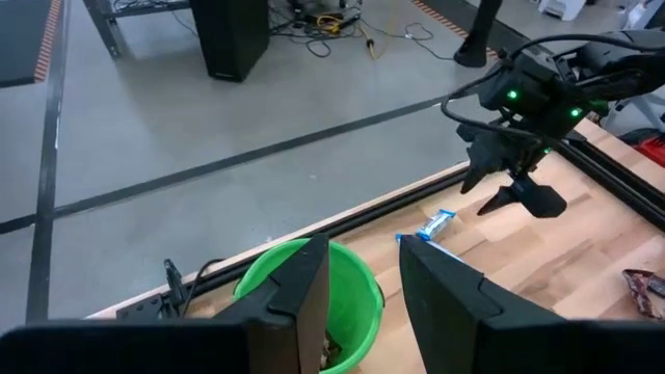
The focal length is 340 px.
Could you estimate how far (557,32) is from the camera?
3.138 m

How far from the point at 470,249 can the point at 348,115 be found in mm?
1694

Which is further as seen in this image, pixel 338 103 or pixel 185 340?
pixel 338 103

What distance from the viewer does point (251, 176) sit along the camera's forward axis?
70.97 inches

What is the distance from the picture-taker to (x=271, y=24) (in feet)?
9.352

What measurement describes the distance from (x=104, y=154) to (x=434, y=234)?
1.953 m

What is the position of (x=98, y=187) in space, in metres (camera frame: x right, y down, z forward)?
(-1.216, -0.015, 1.709)

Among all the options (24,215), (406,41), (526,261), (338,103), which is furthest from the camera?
(406,41)

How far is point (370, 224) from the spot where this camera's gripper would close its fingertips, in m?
0.515

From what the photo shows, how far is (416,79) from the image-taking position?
8.224ft

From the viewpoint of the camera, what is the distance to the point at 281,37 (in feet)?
9.134

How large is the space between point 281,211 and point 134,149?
96.6cm

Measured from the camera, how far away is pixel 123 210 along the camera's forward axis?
162.6 centimetres

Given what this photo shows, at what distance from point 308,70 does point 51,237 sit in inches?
72.56

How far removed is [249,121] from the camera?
82.63 inches

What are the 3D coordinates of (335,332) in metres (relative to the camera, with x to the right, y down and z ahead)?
(0.000, 0.204, 0.480)

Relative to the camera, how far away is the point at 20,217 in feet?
5.166

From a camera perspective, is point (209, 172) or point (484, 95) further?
point (209, 172)

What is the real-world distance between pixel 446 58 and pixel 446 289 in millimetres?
3000

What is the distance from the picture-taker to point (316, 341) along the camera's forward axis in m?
0.077

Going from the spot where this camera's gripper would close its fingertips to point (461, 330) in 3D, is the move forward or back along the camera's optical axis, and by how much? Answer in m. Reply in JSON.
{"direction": "back", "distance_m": 0.044}

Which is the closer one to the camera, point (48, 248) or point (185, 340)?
point (185, 340)

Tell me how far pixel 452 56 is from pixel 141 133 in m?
2.372

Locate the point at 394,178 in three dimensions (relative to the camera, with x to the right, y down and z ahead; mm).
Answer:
(321, -67, 1837)

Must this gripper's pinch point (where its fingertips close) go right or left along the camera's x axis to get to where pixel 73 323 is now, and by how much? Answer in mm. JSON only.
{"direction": "left", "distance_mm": 38}

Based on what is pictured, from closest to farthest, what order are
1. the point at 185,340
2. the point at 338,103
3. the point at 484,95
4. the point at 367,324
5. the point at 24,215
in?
the point at 185,340
the point at 367,324
the point at 484,95
the point at 24,215
the point at 338,103

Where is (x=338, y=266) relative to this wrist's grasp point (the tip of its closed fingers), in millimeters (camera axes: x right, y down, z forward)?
(-6, 82, 339)
